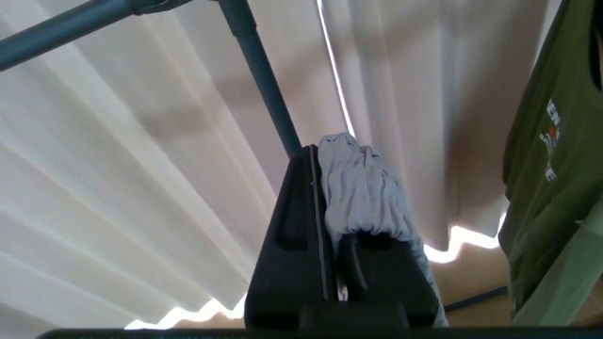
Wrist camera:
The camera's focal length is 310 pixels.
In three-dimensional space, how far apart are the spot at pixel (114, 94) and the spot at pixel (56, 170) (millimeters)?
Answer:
Approx. 230mm.
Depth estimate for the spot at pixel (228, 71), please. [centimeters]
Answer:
Approx. 51.0cm.
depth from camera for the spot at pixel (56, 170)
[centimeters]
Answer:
Approx. 59.7cm.
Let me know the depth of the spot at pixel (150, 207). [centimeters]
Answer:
Approx. 70.7cm.
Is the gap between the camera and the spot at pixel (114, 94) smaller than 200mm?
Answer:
No.
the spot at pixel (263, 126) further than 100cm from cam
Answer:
No.
